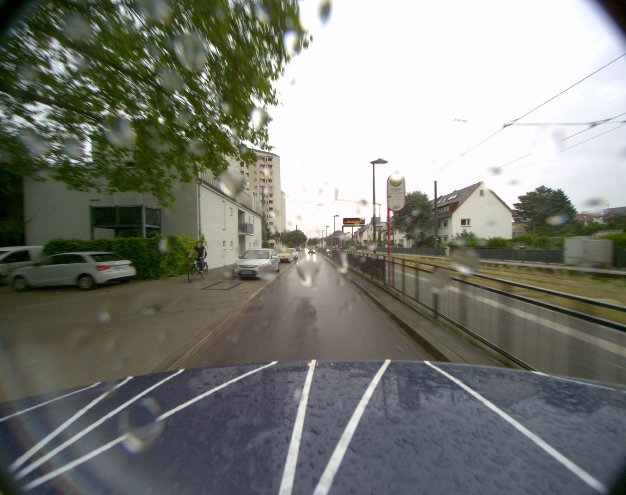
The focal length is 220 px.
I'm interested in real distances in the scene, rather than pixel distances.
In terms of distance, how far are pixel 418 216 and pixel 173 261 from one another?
39849mm

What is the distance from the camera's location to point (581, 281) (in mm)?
8809

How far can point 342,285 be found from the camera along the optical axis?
364 inches

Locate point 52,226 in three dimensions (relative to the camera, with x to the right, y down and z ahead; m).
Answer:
(-15.93, -1.42, 13.36)

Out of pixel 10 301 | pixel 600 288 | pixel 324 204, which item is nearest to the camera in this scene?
pixel 10 301

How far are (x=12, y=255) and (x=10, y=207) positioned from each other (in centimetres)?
609

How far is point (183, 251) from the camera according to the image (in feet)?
37.1

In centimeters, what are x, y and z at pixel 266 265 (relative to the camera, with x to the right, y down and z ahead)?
(-226, 72, 1044)

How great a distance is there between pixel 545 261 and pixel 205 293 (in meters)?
17.8

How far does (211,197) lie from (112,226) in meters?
5.71

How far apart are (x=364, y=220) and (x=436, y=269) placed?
584 cm

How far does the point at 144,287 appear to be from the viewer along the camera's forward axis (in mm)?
8903

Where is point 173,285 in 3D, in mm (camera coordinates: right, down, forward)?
(-5984, 1496, 9317)

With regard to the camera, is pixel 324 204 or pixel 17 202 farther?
pixel 324 204

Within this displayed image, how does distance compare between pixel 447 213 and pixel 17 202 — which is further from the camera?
pixel 447 213

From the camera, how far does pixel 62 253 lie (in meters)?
10.2

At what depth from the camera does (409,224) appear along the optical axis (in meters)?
41.3

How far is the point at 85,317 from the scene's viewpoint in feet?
17.5

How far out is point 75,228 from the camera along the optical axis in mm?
13364

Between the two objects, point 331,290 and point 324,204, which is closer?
point 331,290

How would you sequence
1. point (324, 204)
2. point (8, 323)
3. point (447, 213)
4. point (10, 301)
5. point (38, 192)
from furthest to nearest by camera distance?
point (447, 213)
point (324, 204)
point (38, 192)
point (10, 301)
point (8, 323)

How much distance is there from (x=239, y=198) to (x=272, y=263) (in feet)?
39.2

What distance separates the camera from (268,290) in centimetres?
861
